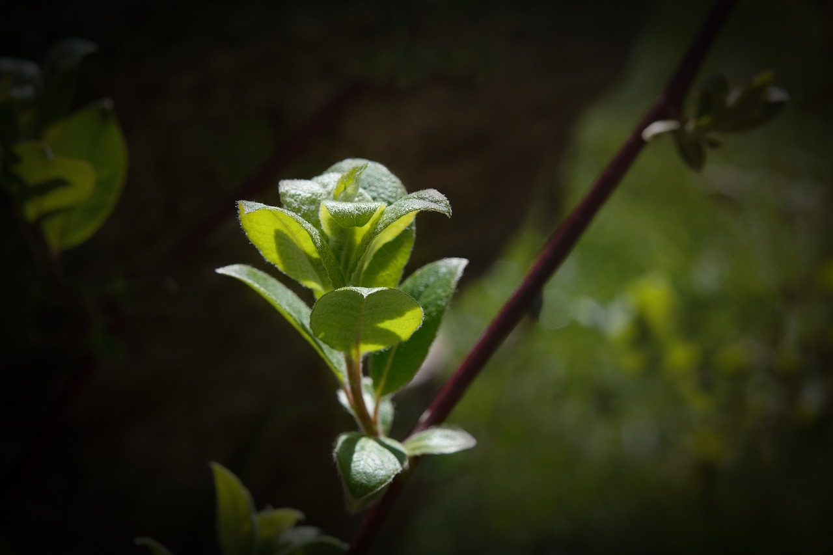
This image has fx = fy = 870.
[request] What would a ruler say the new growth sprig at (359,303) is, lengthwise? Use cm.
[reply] Around 4.7 centimeters.
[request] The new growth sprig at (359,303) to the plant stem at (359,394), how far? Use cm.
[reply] Around 2.3 centimeters.
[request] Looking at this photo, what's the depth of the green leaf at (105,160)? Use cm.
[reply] Around 18.4 centimeters.
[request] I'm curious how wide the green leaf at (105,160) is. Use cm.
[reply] Around 1.6 centimeters.
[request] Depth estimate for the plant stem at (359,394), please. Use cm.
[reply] Around 14.0 centimeters.
